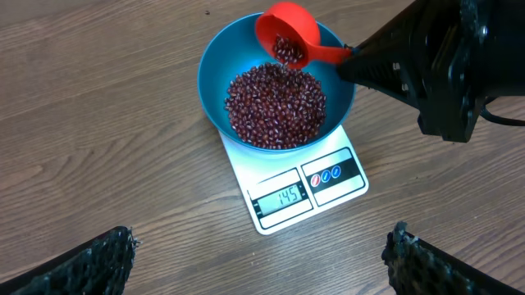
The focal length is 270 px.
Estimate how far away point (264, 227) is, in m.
0.320
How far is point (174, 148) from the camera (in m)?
0.365
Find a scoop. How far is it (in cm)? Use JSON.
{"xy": [287, 21], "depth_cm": 22.7}
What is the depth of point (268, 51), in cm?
27.6
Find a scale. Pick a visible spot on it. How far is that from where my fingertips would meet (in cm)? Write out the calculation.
Where the fingertips would meet: pixel (261, 242), depth: about 9.5 cm
Scale: pixel (298, 183), depth: about 33.2 cm
Forward = object depth - fingertip depth = 33.2 - 9.5 = 23.7 cm
Right of the fingertips: about 4.4 cm
Down from the fingertips: about 1.0 cm
Distance = sqrt(forward^2 + right^2 + down^2) = sqrt(23.7^2 + 4.4^2 + 1.0^2) = 24.1 cm
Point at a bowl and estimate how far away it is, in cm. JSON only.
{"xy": [234, 52], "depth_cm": 32.3}
